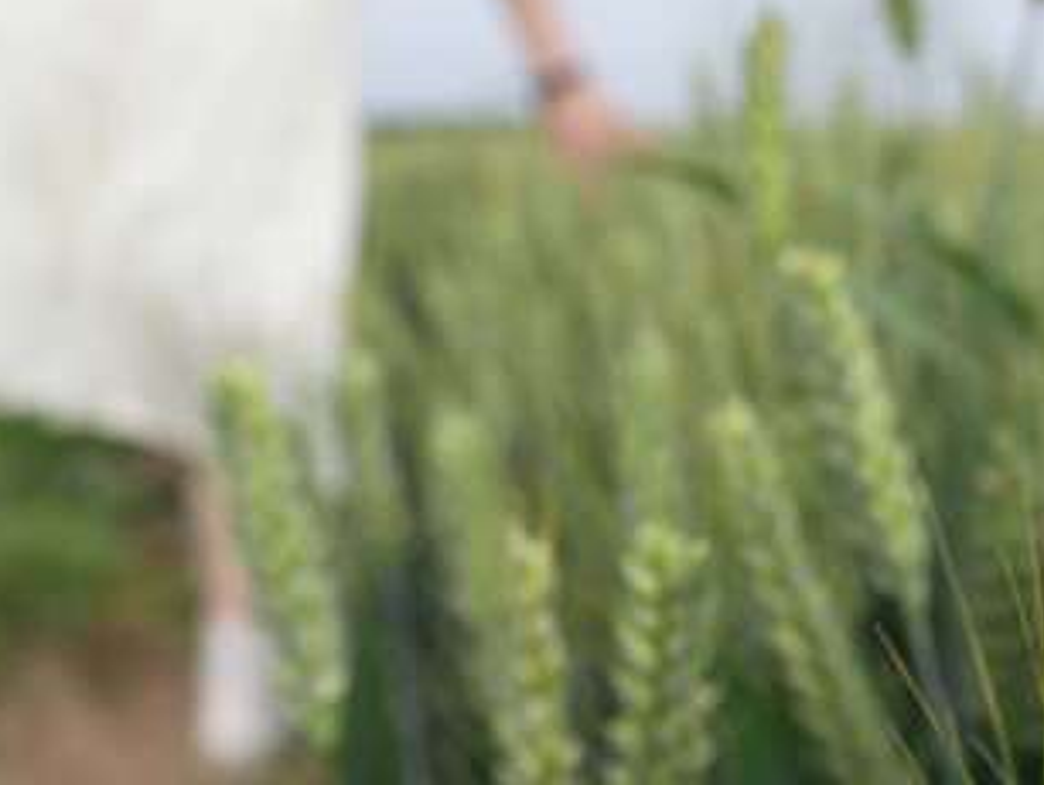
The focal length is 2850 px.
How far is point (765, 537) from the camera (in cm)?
59.0
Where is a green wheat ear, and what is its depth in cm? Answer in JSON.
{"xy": [288, 554], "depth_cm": 62.0}
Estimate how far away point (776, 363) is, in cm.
70.5
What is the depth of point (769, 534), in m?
0.59
